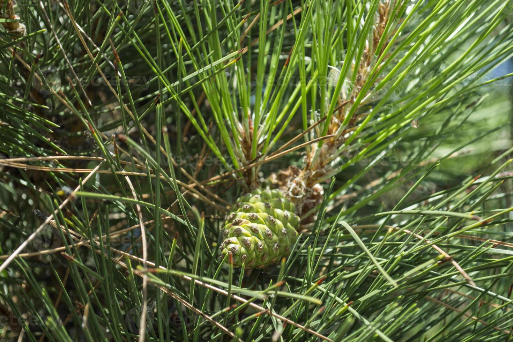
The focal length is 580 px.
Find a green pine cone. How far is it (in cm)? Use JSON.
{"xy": [259, 229], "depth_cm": 37.0}
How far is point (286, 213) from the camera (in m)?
0.391
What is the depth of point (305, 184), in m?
0.422
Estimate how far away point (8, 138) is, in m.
0.387
